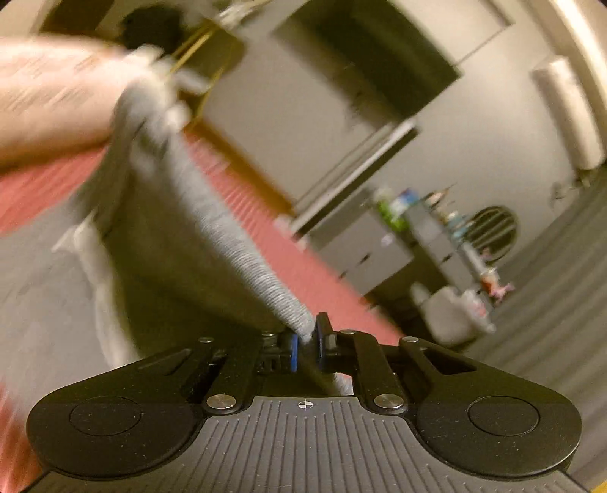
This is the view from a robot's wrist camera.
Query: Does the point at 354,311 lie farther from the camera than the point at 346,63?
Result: No
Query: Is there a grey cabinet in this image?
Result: Yes
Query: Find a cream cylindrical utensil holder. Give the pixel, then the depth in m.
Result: I can't see the cream cylindrical utensil holder here.
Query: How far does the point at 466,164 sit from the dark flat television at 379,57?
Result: Straight line: 0.97 m.
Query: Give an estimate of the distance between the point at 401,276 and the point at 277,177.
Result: My estimate is 1.12 m.
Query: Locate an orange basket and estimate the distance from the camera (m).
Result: I can't tell, because I don't see any orange basket.
